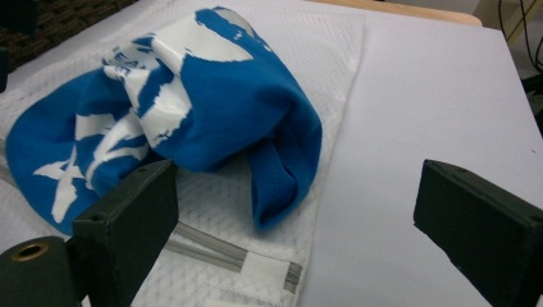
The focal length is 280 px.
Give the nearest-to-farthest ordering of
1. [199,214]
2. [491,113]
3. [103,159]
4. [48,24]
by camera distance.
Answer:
[103,159]
[199,214]
[491,113]
[48,24]

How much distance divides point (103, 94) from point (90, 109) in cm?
1.2

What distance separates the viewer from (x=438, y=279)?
0.145 metres

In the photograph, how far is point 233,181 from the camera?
0.606 ft

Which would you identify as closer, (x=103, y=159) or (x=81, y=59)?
(x=103, y=159)

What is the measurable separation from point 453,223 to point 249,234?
0.108 metres

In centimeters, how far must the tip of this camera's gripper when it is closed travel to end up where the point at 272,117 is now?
3.9

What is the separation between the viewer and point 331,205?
0.174 meters

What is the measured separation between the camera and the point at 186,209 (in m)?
0.171

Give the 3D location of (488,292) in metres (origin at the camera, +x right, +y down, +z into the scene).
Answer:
(0.054, 0.035, 0.069)

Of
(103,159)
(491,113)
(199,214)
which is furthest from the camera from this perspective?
(491,113)

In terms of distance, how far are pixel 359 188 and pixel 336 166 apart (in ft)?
0.072

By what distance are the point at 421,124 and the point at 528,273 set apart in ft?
0.597

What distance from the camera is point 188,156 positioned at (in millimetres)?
138

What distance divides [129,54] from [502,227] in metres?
0.167

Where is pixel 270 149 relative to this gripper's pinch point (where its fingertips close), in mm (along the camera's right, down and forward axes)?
(-9, -9, 44)

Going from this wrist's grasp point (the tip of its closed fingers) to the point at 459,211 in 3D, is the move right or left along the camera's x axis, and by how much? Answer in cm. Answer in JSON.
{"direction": "right", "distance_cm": 4.3}

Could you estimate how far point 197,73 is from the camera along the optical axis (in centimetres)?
13.7

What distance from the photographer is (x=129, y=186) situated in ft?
0.243

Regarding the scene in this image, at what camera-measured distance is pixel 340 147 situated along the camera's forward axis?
206 mm

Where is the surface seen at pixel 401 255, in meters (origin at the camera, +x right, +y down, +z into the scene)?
(0.072, 0.057, 0.153)

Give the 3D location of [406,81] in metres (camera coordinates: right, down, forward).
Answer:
(0.128, -0.068, 0.262)

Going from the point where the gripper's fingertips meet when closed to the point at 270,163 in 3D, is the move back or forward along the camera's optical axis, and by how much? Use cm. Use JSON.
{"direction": "forward", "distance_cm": 4.2}

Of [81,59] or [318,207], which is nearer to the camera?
[318,207]

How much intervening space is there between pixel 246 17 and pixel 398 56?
188 mm

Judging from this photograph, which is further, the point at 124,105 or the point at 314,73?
the point at 314,73

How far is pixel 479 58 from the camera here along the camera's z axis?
0.289 meters
